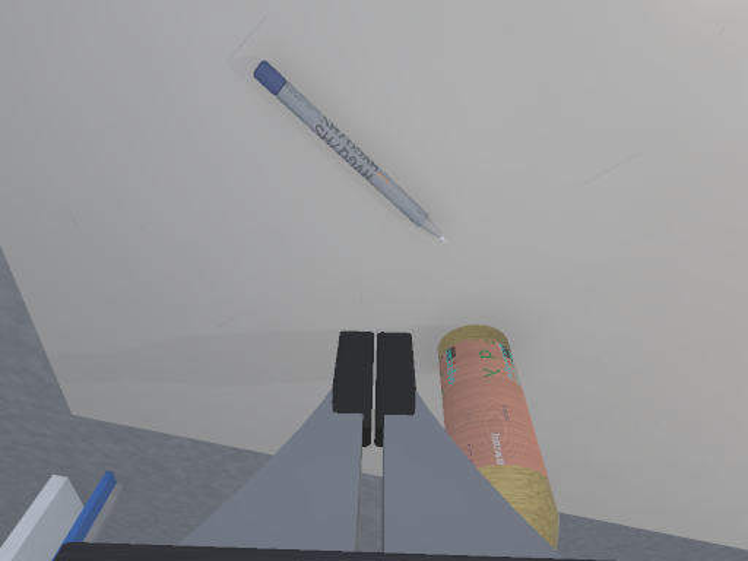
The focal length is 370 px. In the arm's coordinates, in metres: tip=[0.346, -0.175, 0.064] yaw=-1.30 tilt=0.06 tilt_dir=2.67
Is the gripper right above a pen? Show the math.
Pen: at (342, 145)
Spot straight below the gripper: (388, 171)
Error right in the picture ≈ -0.024 m
Error up in the picture ≈ 0.017 m
Picture right, in the arm's axes = (cos(yaw), sin(yaw)) = (cos(-1.30), sin(-1.30)) = (0.267, -0.964)
Picture up, in the arm's axes = (-sin(yaw), cos(yaw)) = (0.964, 0.267)
Move = error right × picture right + error up × picture up = -0.024 × (0.267, -0.964) + 0.017 × (0.964, 0.267) = (0.010, 0.028) m
New position = tip + move = (0.346, -0.175) + (0.010, 0.028) = (0.356, -0.147) m
Length of the move = √(0.010² + 0.028²) = 0.030 m
Lined up (within 0.02 m)? 0.030 ≥ 0.02, so no
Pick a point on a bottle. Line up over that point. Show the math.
Bottle: at (495, 422)
Spot straight below the gripper: (388, 171)
Error right in the picture ≈ 0.072 m
Error up in the picture ≈ -0.120 m
Picture right, in the arm's axes = (cos(yaw), sin(yaw)) = (cos(-1.30), sin(-1.30)) = (0.267, -0.964)
Picture up, in the arm's axes = (-sin(yaw), cos(yaw)) = (0.964, 0.267)
Move = error right × picture right + error up × picture up = 0.072 × (0.267, -0.964) + (-0.120) × (0.964, 0.267) = (-0.096, -0.101) m
New position = tip + move = (0.346, -0.175) + (-0.096, -0.101) = (0.250, -0.276) m
Length of the move = √((-0.096)² + (-0.101)²) = 0.139 m
Lined up already (within 0.02 m)? 0.139 ≥ 0.02, so no
